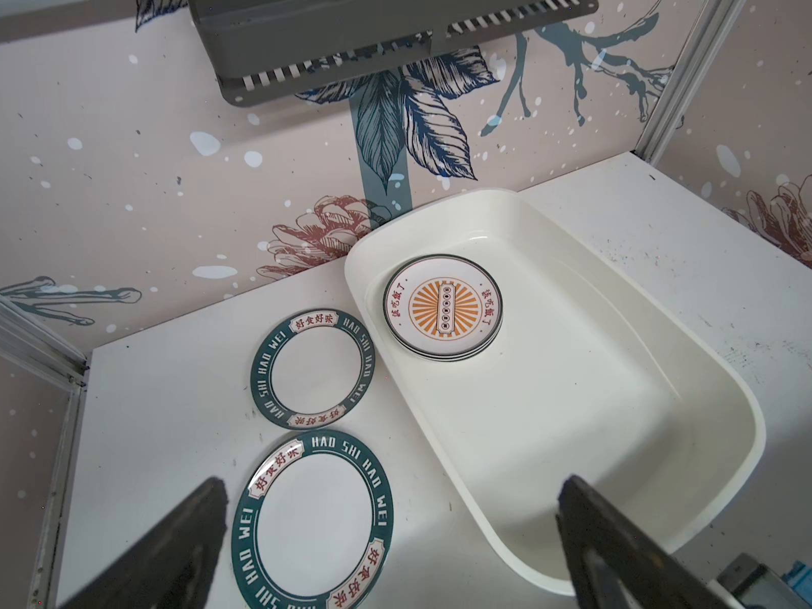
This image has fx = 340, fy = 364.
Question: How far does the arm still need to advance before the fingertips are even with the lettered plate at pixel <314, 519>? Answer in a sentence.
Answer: The approach-axis offset between the TCP and the lettered plate at pixel <314, 519> is 184 mm.

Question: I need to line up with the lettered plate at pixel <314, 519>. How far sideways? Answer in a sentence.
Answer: The side offset from the fingertips to the lettered plate at pixel <314, 519> works out to 84 mm to the left.

